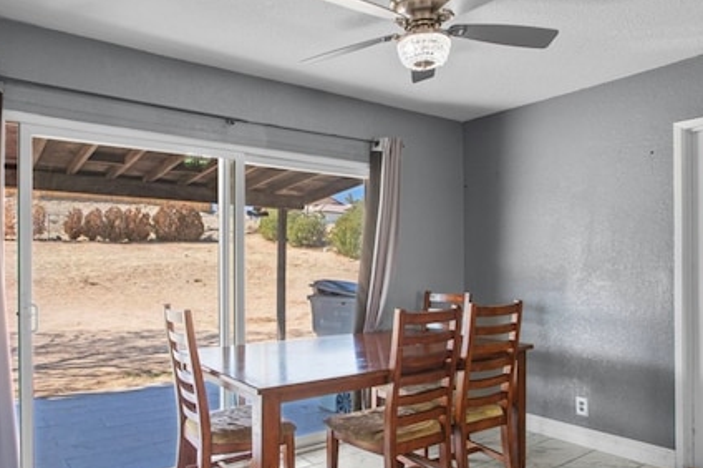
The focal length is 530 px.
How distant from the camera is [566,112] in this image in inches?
150

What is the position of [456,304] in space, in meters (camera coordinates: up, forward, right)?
(-0.48, 3.59, 0.71)

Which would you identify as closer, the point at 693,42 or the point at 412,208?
the point at 693,42

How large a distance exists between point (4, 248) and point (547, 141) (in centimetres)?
348

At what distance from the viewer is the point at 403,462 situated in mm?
2948

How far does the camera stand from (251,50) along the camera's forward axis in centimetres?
293

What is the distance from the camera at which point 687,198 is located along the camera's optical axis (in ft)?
10.5

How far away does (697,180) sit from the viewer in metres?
3.22

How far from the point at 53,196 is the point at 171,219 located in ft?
2.45

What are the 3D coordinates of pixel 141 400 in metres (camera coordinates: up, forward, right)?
(-1.53, 4.62, -1.92)

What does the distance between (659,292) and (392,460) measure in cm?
203

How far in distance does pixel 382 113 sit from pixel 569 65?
130 centimetres

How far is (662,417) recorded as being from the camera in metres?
3.22

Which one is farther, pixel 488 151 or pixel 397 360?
pixel 488 151

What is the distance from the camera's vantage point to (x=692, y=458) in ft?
10.3

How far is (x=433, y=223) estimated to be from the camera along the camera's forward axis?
167 inches

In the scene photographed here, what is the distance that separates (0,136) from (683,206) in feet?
12.0

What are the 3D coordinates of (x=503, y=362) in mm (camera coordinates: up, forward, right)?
(-680, 2775, 792)

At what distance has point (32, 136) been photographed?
8.46 ft

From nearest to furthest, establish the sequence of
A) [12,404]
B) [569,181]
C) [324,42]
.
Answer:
[12,404]
[324,42]
[569,181]

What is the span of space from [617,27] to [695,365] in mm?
1982

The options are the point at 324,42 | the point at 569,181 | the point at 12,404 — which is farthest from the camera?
the point at 569,181
